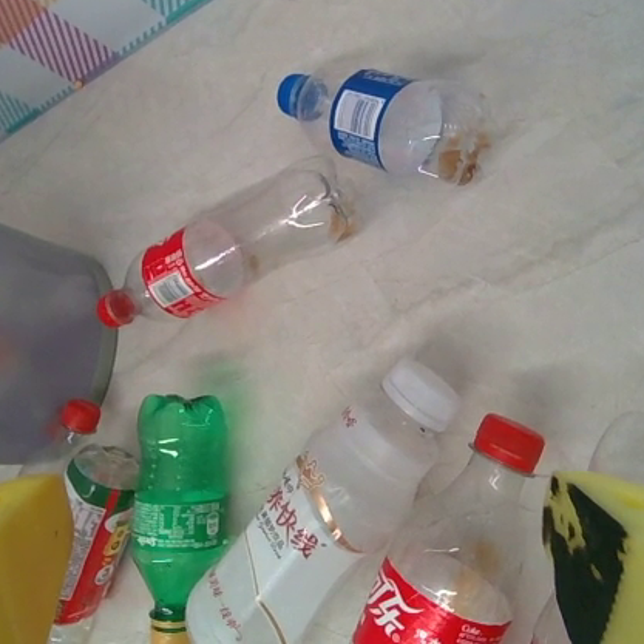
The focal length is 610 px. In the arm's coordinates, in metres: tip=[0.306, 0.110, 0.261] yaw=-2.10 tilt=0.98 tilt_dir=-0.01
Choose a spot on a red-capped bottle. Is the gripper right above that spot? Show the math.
Red-capped bottle: at (451, 567)
Where the gripper would land: (625, 495)
Offset right in the image ≈ -0.069 m
Offset up in the image ≈ -0.030 m
Image right, in the arm's axes = (cos(yaw), sin(yaw)) = (cos(-2.10), sin(-2.10)) = (-0.505, -0.863)
Image up, in the arm's axes = (-sin(yaw), cos(yaw)) = (0.863, -0.505)
Move = offset right * image right + offset up * image up = -0.069 * (-0.505, -0.863) + (-0.030) * (0.863, -0.505) = (0.009, 0.075) m
New position = tip + move = (0.306, 0.110) + (0.009, 0.075) = (0.315, 0.185) m
Distance to move = sqrt(0.009^2 + 0.075^2) = 0.076 m
Lined up (within 0.02 m)? 0.076 >= 0.02, so no
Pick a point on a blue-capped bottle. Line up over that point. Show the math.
Blue-capped bottle: at (400, 125)
Where the gripper would land: (625, 495)
Offset right in the image ≈ -0.069 m
Offset up in the image ≈ 0.196 m
Image right, in the arm's axes = (cos(yaw), sin(yaw)) = (cos(-2.10), sin(-2.10)) = (-0.505, -0.863)
Image up, in the arm's axes = (-sin(yaw), cos(yaw)) = (0.863, -0.505)
Move = offset right * image right + offset up * image up = -0.069 * (-0.505, -0.863) + 0.196 * (0.863, -0.505) = (0.204, -0.039) m
New position = tip + move = (0.306, 0.110) + (0.204, -0.039) = (0.510, 0.071) m
Distance to move = sqrt(0.204^2 + (-0.039)^2) = 0.208 m
Lined up to begin with (within 0.02 m)? 0.208 >= 0.02, so no
